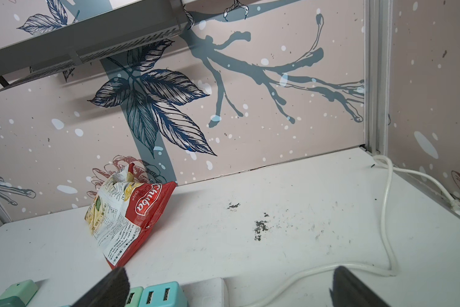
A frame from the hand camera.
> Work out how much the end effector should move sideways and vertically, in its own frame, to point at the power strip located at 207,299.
2.5 centimeters left, 16.4 centimeters down
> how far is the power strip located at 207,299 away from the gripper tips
18.8 centimeters
